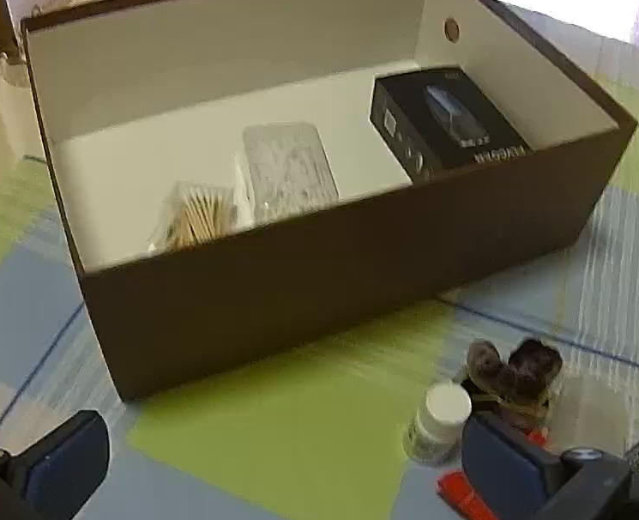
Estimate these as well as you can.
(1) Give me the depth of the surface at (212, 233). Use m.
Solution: approximately 0.406 metres
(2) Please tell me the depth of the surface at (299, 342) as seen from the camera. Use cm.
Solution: approximately 37.6 centimetres
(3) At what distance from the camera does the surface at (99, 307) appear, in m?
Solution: approximately 0.273 metres
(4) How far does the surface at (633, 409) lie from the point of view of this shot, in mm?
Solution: approximately 369 millimetres
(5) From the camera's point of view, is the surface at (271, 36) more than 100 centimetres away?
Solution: nope
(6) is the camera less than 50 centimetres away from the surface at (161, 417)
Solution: yep
